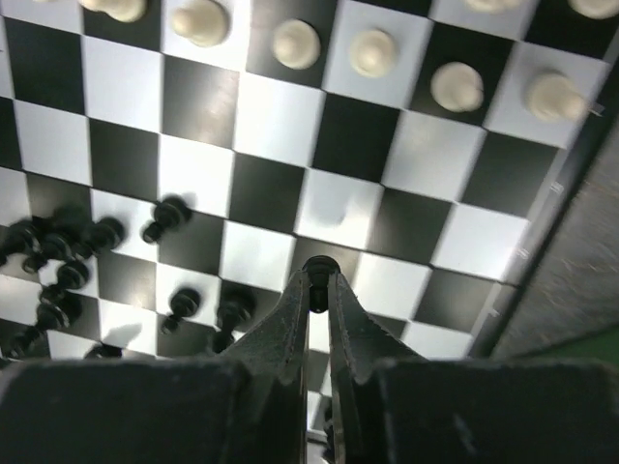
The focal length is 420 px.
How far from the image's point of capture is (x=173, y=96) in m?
0.17

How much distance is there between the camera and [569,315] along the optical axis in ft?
0.68

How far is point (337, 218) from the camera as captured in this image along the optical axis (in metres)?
0.18

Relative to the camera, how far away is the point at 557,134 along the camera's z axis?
0.15m

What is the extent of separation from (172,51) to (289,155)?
59 millimetres

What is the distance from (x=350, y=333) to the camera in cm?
9.0

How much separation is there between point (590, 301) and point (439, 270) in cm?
8.5

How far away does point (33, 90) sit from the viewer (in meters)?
0.17

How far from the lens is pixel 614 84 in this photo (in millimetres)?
144

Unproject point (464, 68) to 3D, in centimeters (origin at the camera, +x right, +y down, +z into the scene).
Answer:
(5.5, -5.8, 14.5)

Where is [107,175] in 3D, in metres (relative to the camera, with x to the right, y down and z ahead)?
(-0.089, -0.025, 0.188)

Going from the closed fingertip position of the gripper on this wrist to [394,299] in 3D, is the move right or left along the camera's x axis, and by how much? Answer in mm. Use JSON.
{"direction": "right", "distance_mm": 37}

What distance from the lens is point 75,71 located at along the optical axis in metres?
0.17

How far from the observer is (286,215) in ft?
0.61

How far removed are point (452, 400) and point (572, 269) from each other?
0.20 metres

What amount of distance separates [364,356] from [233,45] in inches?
4.99

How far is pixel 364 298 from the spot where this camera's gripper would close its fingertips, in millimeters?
57

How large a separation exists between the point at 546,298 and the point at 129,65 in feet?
0.72

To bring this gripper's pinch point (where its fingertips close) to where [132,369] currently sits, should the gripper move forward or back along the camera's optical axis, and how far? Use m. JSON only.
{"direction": "back", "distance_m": 0.115}

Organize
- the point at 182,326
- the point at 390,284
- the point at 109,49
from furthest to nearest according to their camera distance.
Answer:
the point at 182,326 → the point at 390,284 → the point at 109,49

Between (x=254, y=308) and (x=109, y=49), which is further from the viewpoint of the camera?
(x=254, y=308)

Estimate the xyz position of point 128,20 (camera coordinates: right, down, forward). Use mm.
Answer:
(-67, -78, 156)

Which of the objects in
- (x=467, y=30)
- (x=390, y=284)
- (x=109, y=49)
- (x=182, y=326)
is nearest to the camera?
(x=467, y=30)

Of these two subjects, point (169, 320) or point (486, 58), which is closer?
point (486, 58)

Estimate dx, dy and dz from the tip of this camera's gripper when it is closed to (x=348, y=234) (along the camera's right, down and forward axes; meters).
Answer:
(0.014, -0.017, 0.036)
